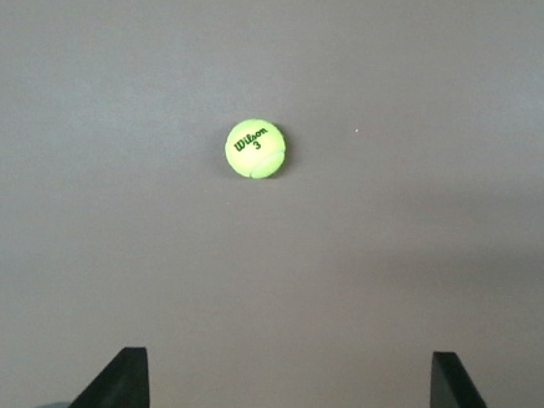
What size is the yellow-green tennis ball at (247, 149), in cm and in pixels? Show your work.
Real span ≈ 6.7 cm
Endpoints: (225, 149), (285, 149)
Span in the image = 285 - 225 = 60 px
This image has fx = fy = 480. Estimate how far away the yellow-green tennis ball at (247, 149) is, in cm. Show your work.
Depth = focal length * real span / span in the image = 480 * 6.7 / 60 = 53.6 cm
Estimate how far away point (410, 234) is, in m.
0.602
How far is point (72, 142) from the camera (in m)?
0.596
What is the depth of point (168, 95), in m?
0.589
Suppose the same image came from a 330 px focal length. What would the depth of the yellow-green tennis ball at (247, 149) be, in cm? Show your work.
Depth = focal length * real span / span in the image = 330 * 6.7 / 60 = 36.9 cm
